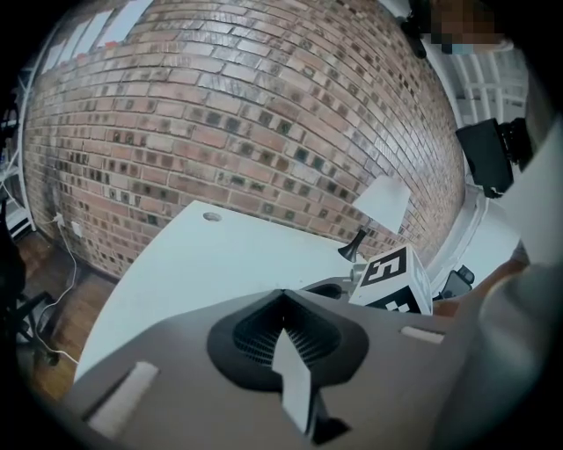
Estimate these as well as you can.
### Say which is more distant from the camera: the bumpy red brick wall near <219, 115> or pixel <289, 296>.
the bumpy red brick wall near <219, 115>

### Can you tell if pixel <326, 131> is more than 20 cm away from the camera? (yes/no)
yes

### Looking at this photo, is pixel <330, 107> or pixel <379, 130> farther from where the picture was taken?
pixel <379, 130>

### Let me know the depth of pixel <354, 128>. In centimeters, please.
approx. 43.1 cm

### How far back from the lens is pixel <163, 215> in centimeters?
approx. 42.8 cm

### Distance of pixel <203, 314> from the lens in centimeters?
approx. 6.2 cm

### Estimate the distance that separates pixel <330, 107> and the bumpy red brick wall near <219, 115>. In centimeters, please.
approx. 39.0 cm

